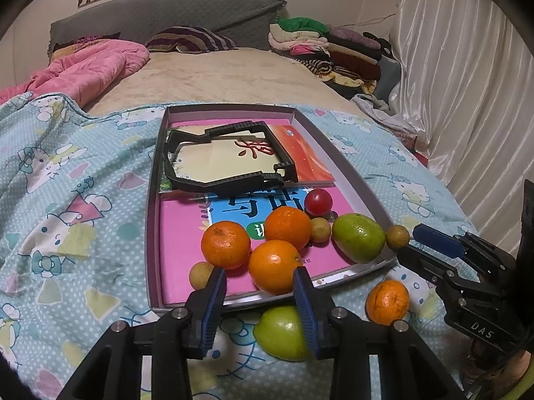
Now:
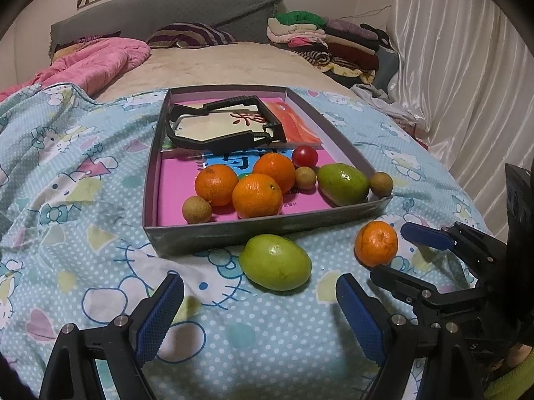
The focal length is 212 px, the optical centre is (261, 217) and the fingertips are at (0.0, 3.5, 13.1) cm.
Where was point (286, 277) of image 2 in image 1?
[302, 353]
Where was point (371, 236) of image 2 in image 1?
[385, 300]
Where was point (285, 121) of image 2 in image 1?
[294, 152]
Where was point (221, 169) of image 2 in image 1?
[230, 230]
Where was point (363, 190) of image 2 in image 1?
[379, 247]
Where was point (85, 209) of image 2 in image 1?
[80, 263]
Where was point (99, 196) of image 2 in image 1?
[93, 250]
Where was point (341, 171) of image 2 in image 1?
[359, 227]
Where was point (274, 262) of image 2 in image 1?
[291, 342]
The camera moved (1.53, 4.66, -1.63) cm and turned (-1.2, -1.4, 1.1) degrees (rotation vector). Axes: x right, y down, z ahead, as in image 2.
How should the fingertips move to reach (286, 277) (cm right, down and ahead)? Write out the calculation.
In image 1: (302, 353)
Lens distortion: too large to triangulate
Estimated depth ~ 13.2 cm
Right of the camera = (x - centre x) * depth / focal length = (286 - 261) * 13.2 / 212 = 1.6 cm
Down from the camera = (y - centre y) * depth / focal length = (277 - 217) * 13.2 / 212 = 3.7 cm
From the fingertips = (right, down, depth) - fingertips = (1.6, 3.7, 13.2) - (0.0, 3.5, 13.1) = (1.6, 0.2, 0.1) cm
If I closed now, would that point be between the fingertips? yes
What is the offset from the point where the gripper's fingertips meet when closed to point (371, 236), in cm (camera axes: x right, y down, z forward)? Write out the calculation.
In image 1: (385, 300)
Lens distortion: too large to triangulate
Estimated depth ~ 15.7 cm
Right of the camera ~ 9.1 cm
Down from the camera ~ 1.5 cm
From the fingertips = (right, down, depth) - fingertips = (9.1, 1.5, 15.7) - (0.0, 3.5, 13.1) = (9.1, -2.0, 2.6) cm
If I closed now, would that point be between the fingertips? no
